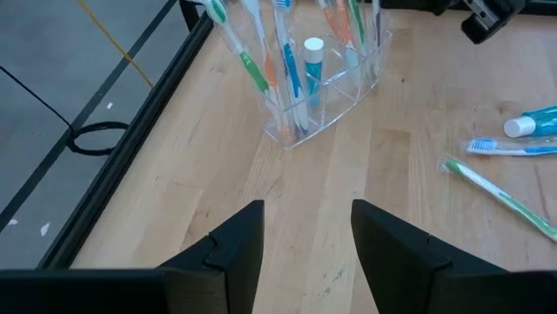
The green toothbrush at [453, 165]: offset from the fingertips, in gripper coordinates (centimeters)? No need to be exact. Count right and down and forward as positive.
19, 6, 21
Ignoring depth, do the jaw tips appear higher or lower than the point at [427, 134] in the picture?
lower
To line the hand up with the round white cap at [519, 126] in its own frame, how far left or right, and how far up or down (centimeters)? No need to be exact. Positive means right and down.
27, 2
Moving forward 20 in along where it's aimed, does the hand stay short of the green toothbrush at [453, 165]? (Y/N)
N
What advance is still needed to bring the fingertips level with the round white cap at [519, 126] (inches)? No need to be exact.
9
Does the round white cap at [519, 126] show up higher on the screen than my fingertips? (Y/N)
Y
